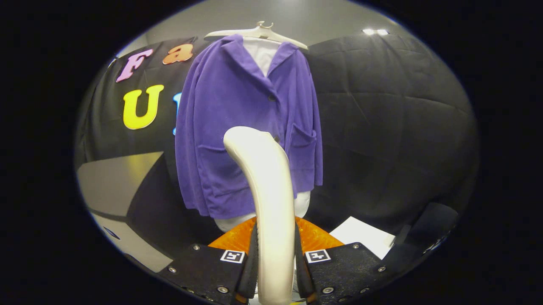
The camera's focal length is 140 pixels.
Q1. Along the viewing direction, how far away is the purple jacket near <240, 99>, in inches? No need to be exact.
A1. 12 in

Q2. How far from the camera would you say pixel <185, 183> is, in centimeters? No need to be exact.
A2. 30 cm

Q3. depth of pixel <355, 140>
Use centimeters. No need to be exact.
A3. 69 cm

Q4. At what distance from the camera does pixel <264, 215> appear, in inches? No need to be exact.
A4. 4 in

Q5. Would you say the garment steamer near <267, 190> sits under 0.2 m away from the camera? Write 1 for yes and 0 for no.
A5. 1

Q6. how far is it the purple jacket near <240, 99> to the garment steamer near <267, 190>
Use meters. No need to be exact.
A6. 0.28 m

